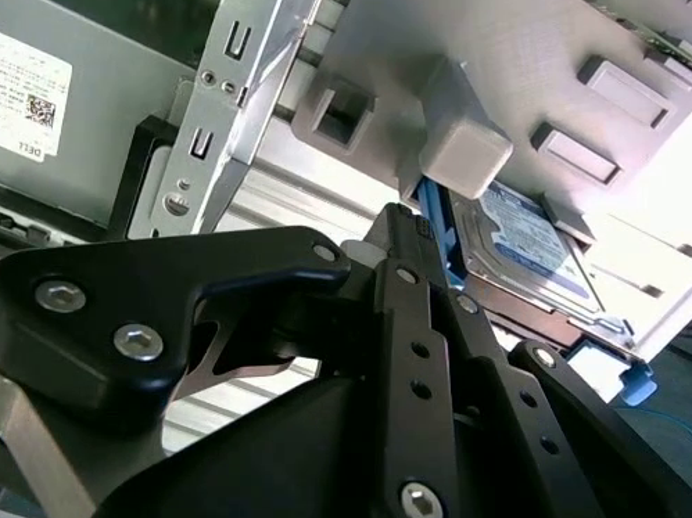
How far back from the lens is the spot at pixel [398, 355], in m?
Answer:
0.090
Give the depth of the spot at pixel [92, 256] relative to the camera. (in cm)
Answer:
8.5
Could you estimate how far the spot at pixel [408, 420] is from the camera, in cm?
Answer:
7.6
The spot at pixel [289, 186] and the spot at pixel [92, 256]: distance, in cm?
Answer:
30.6
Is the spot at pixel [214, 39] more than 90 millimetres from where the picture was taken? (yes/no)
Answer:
yes
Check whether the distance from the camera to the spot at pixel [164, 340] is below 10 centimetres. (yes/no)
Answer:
yes
